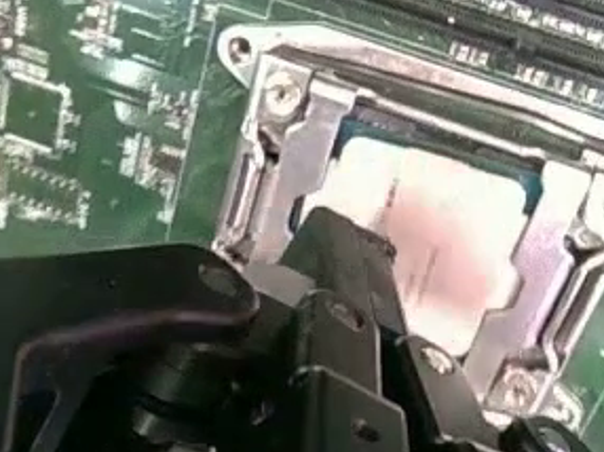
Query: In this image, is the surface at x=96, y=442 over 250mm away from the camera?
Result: No.
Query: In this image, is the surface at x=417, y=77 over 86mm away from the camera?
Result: Yes.
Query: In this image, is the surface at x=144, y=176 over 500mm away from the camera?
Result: No.
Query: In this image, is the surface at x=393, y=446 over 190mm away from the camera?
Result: No.
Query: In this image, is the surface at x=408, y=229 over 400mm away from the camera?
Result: No.
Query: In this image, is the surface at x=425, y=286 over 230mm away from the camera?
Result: No.
